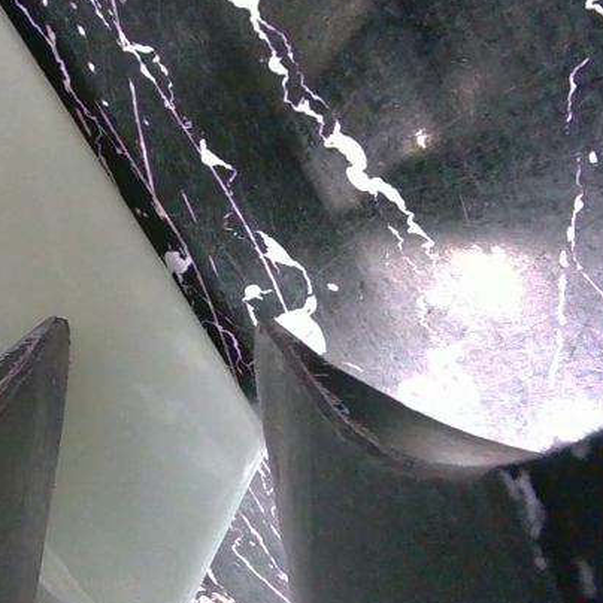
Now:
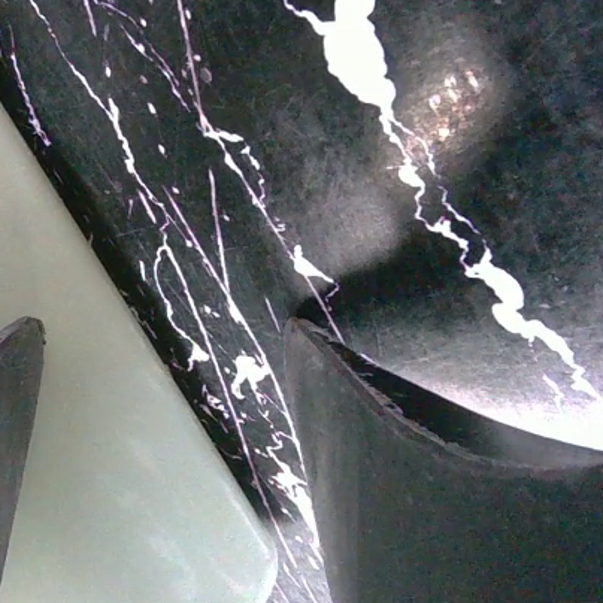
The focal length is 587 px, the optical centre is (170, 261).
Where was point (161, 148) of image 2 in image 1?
[91, 66]
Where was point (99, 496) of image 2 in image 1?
hidden
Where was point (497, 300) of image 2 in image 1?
[349, 164]
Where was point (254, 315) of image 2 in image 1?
[175, 210]
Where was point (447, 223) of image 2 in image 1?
[306, 102]
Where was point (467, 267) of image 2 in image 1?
[325, 139]
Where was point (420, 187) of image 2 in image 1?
[284, 74]
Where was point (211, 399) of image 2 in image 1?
hidden
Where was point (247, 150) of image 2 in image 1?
[157, 58]
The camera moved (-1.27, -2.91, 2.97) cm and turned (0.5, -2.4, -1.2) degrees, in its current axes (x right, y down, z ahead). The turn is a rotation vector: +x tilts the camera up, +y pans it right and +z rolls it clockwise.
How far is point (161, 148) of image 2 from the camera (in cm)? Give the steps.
Match in image 1: (91, 66)
Lens distortion: small
Without the rotation = (91, 66) rotated by (-0.5, 2.4, 1.2) degrees = (120, 71)
Parallax in y = 71 - 148 = -77 px
Pixels from centre = 71 - 261 = -190 px
Depth = (focal length × move down - pixels from centre × move ahead) / parallax = (587 × (-2.91) - (-190) × 2.97) / (-77) = (-1708.17 - (-564.3)) / (-77) = -1143.87 / (-77) = 14.9 cm
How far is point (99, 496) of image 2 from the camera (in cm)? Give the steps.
Match in image 1: hidden, so can't triangulate
Estimated depth ≈ 17.2 cm
